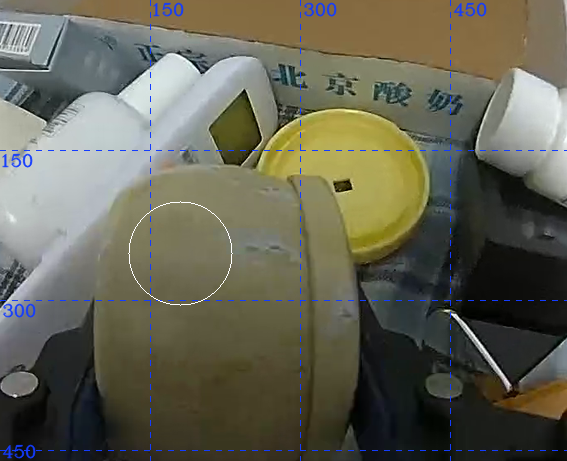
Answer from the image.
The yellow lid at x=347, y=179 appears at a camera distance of 6.6 in.
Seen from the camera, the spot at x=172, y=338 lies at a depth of 3.2 in.
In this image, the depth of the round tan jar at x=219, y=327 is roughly 3.2 in.
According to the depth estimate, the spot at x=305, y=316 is 3.3 in from the camera.
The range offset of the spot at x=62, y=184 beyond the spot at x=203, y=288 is 2.2 in.
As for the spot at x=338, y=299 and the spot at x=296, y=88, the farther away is the spot at x=296, y=88.
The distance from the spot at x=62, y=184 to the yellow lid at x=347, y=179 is 3.6 in.
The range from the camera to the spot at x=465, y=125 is 6.8 in.
